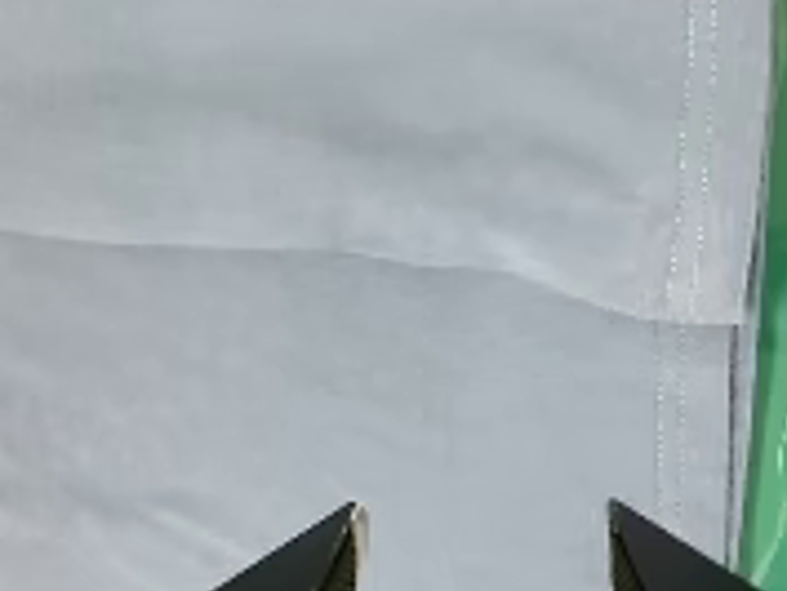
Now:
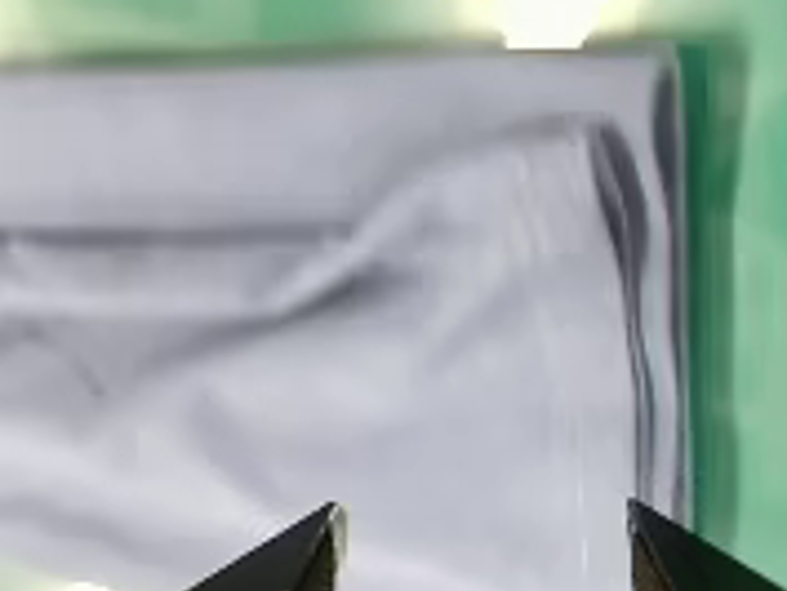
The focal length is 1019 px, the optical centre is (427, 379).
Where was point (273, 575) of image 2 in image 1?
on the gripper
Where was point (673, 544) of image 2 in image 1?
on the gripper
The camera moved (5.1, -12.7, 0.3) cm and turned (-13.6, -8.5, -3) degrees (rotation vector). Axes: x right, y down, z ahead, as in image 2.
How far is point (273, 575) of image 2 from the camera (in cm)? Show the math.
Match in image 1: it moves with the camera, so can't triangulate
Depth ≈ 13.5 cm
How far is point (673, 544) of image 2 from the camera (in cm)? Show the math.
Match in image 1: it moves with the camera, so can't triangulate
Depth ≈ 15.4 cm
